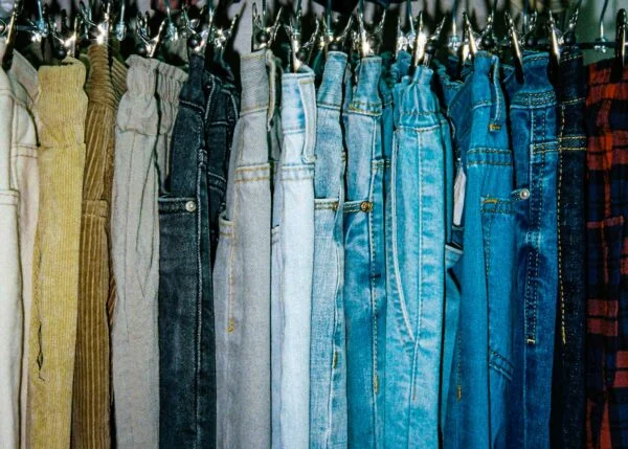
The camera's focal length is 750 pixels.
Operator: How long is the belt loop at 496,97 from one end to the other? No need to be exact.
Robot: ~6 centimeters
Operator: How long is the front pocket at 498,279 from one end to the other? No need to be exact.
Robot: ~14 centimeters
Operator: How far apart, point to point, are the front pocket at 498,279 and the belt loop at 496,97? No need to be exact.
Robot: ~14 centimeters
